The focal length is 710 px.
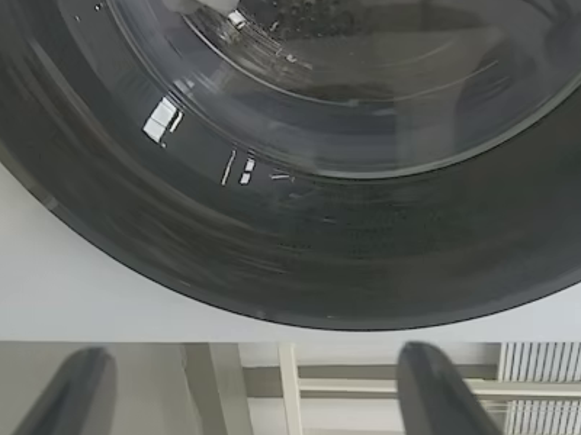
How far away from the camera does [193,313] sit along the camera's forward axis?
54.9cm

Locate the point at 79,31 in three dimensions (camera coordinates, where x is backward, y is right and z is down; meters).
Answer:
(-0.406, -0.119, -0.104)

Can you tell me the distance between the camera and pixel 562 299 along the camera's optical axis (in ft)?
1.691

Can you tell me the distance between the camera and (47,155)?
0.428 meters

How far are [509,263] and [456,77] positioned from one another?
0.123 meters

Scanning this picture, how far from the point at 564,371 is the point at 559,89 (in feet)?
4.786

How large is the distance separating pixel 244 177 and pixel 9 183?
0.591ft

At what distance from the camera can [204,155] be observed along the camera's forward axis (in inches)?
17.52

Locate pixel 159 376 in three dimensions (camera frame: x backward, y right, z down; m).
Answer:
(-1.518, -0.287, 0.355)

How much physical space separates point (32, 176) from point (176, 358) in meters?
1.256

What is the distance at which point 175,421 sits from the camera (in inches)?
63.31

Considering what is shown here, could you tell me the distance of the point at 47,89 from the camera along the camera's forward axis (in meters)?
0.412

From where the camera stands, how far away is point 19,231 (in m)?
0.522

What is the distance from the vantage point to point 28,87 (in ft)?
1.348

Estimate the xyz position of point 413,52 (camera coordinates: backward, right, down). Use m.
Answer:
(-0.481, 0.080, -0.106)

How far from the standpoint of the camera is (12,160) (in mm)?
433

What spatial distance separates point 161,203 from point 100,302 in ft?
0.496

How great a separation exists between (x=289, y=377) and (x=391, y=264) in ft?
4.387
